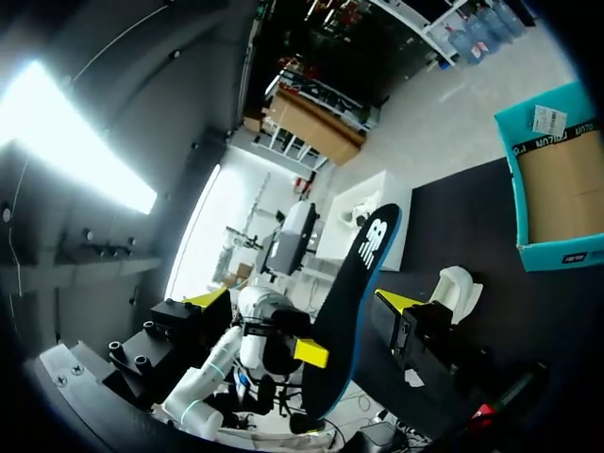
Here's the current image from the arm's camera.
1. is the spot at (x=169, y=165) nearer to camera compared to the spot at (x=232, y=171)
Yes.
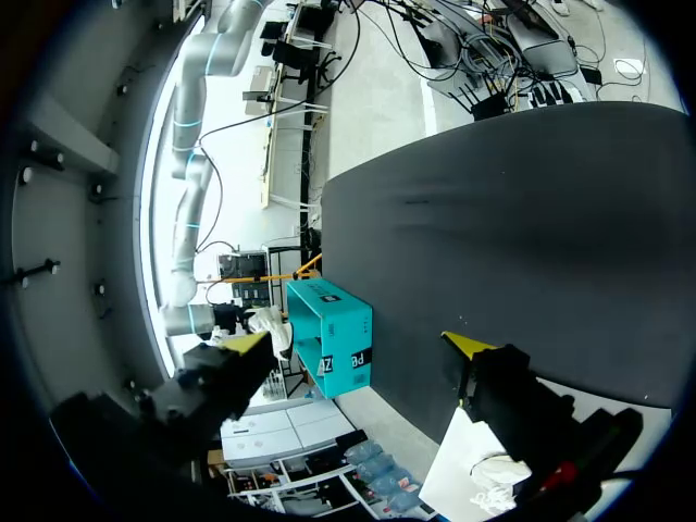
2. is the spot at (x=463, y=119) nearer to camera compared to the spot at (x=249, y=87)
Yes.
